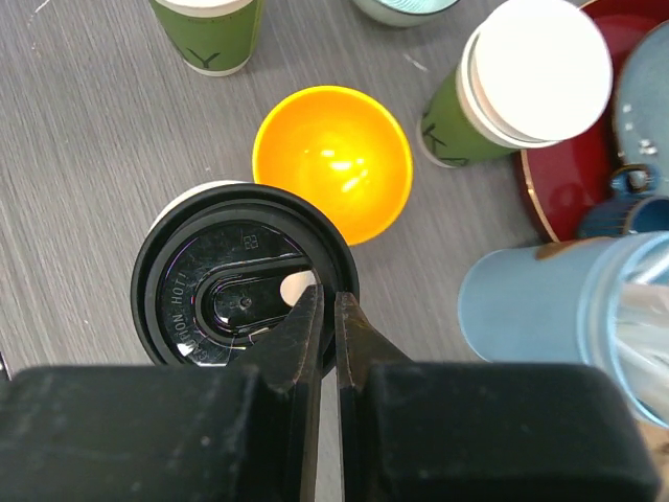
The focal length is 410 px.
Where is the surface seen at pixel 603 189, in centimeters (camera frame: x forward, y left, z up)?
(38.6, -25.5, 5.8)

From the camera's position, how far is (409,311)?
1.133 feet

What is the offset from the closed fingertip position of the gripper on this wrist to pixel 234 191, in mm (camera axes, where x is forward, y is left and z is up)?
(5, 35, 40)

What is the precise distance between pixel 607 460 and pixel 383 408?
0.019m

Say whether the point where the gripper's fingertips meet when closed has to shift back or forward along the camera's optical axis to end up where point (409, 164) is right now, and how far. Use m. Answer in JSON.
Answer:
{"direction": "forward", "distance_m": 0.140}

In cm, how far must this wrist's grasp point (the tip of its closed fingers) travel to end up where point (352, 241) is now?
13.2

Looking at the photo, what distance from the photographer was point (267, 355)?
0.084 meters

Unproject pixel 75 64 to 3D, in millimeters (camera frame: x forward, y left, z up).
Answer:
(305, 196, 140)

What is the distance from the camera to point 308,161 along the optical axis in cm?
31.2

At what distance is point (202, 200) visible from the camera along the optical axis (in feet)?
0.501

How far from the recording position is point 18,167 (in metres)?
0.293

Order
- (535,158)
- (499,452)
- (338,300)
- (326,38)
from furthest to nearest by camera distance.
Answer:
(535,158)
(326,38)
(338,300)
(499,452)

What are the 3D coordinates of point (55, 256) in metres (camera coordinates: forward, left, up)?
(0.295, 0.204, -0.005)

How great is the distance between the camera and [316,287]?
5.70 inches

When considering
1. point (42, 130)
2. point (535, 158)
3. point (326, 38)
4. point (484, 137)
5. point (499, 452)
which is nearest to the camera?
point (499, 452)

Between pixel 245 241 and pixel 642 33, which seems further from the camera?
pixel 642 33

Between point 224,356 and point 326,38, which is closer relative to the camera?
point 224,356

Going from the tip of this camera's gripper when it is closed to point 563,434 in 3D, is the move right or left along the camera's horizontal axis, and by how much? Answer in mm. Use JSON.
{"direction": "right", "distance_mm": 20}

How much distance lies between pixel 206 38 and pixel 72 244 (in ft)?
0.576

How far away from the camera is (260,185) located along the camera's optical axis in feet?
0.512

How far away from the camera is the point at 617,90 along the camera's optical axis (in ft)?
1.203

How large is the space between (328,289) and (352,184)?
17.9 cm

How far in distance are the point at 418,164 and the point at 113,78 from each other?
0.252 m

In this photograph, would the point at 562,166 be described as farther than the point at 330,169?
Yes

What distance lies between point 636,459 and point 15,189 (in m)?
0.370

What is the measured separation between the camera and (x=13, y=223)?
291 mm

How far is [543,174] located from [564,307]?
0.181m
